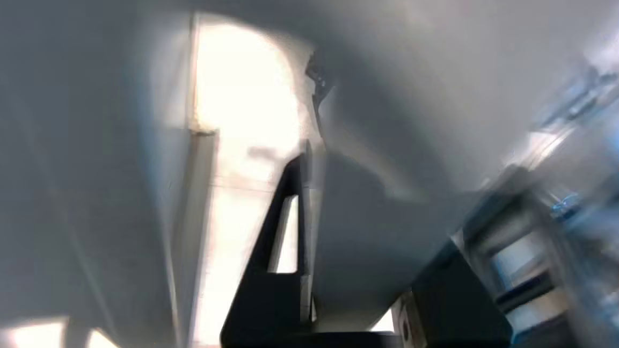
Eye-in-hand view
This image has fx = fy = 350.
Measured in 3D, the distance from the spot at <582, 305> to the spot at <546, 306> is 1.5 inches.
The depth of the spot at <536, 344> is 15.2 inches.
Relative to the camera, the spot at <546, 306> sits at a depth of 15.9 inches.
